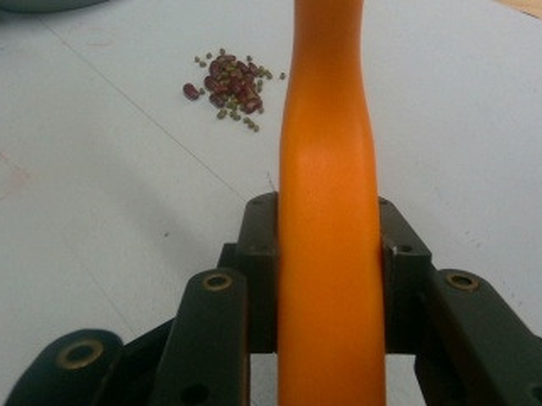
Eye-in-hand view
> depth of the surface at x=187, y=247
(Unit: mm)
212 millimetres or so.
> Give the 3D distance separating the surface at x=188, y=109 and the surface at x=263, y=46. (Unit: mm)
About 89 millimetres.
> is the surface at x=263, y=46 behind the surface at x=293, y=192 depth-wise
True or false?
true
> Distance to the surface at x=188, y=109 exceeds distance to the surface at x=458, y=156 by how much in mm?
The surface at x=188, y=109 is 36 millimetres farther back.
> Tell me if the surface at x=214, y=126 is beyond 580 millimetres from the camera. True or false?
false
